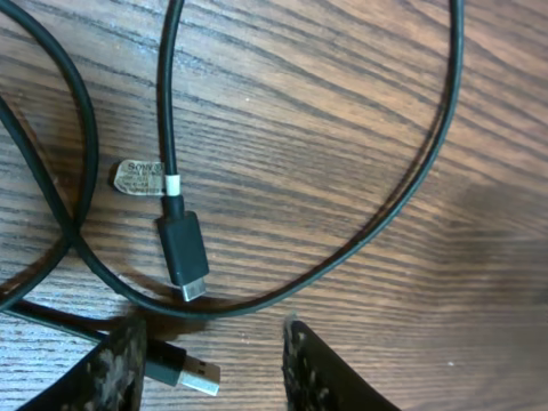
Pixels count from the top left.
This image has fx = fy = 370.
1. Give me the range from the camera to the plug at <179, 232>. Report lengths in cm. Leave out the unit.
11.2
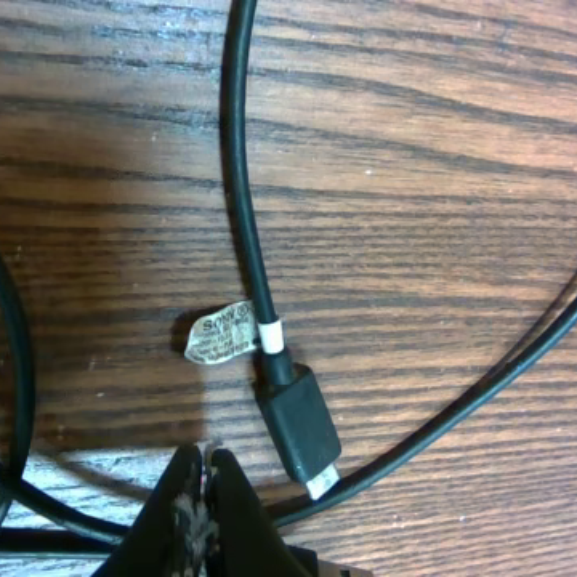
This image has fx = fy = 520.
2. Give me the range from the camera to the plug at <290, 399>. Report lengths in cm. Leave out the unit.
9.9
